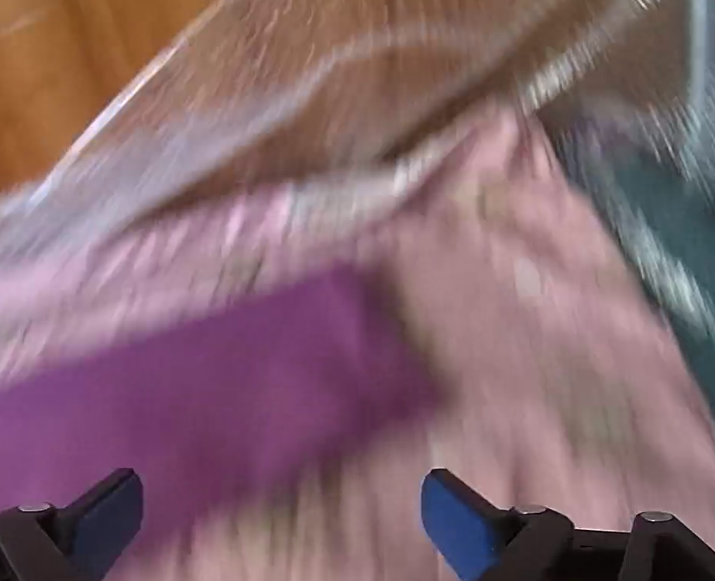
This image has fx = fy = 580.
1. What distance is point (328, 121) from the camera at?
0.288 m.
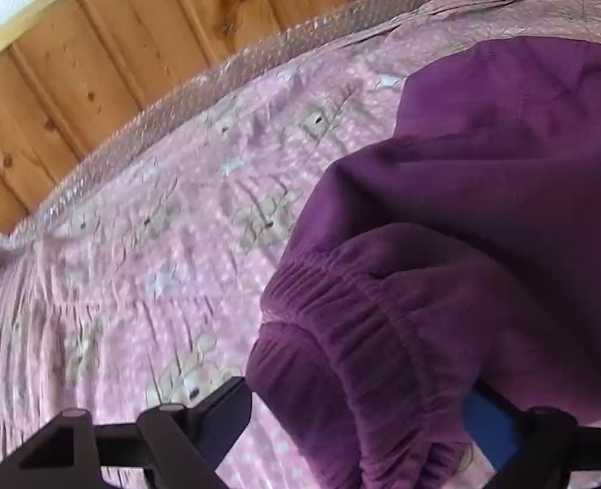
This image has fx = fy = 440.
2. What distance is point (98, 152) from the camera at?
0.448 m.
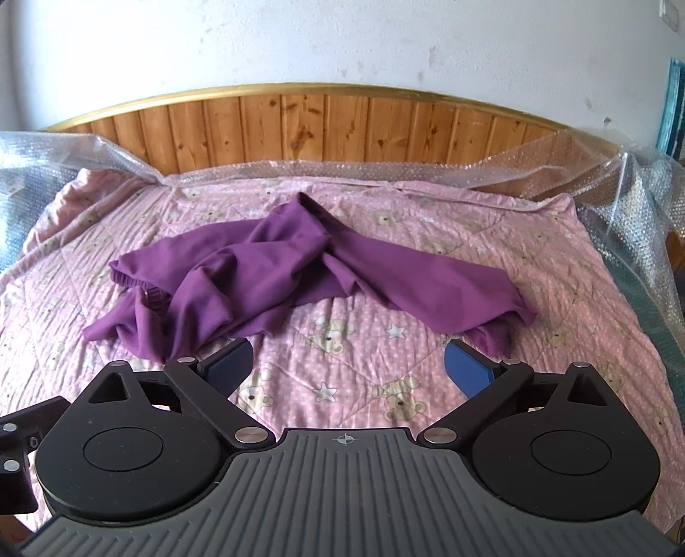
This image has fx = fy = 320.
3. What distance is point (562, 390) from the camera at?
0.069 m.
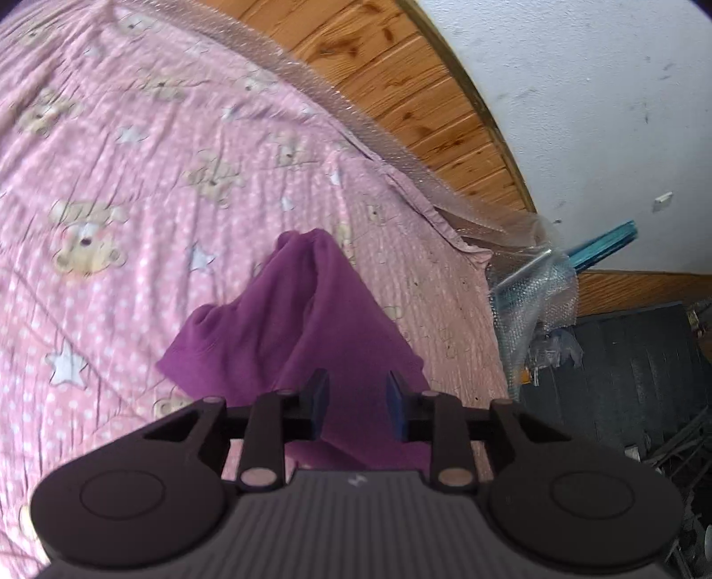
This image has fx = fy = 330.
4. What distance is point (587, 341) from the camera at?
1.743 m.
